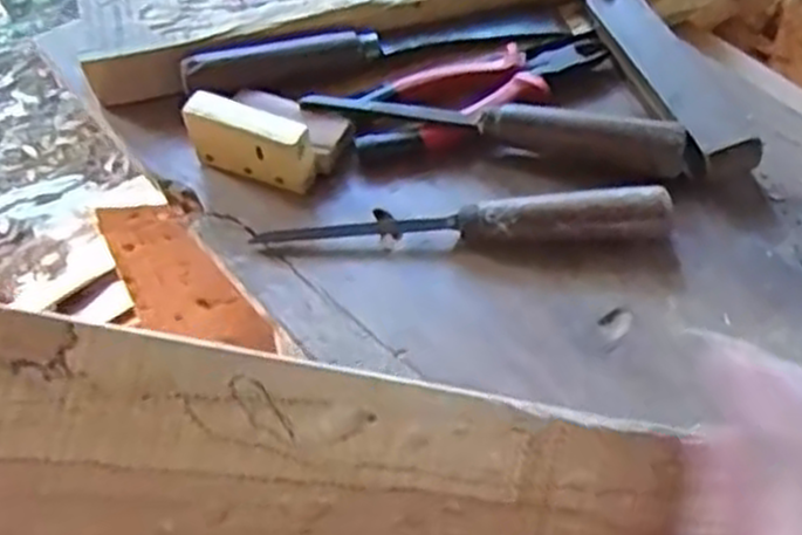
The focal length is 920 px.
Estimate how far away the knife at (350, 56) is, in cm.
63.3
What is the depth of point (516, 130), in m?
0.567
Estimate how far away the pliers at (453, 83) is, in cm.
61.7
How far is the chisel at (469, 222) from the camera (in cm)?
52.8
